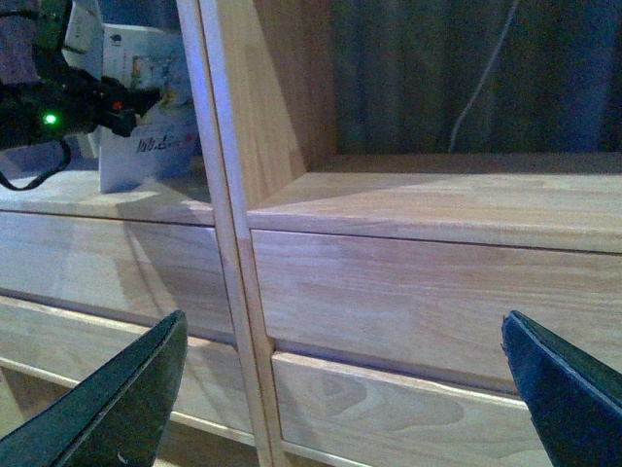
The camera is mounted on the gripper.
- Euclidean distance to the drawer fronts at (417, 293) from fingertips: 26 cm.
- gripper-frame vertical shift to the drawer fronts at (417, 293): 15 cm down.
